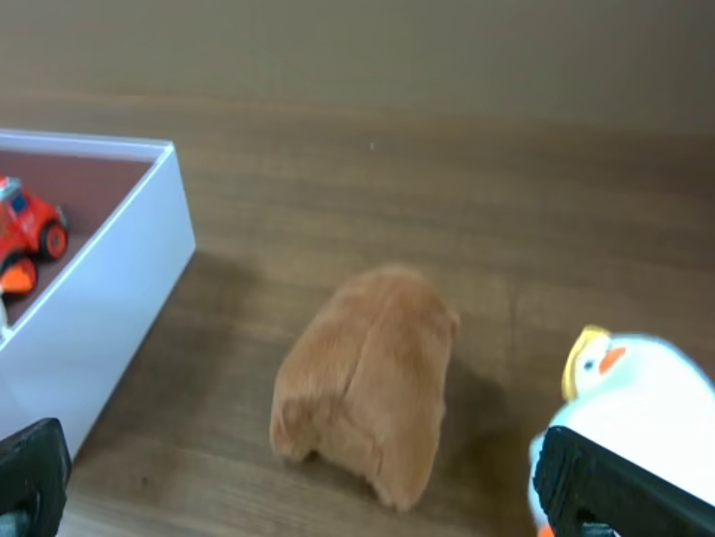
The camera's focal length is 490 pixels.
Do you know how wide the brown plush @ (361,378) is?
~2.8 in.
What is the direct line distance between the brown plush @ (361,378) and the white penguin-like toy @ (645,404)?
~4.3 in.
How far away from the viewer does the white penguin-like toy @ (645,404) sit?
~7.3 in.
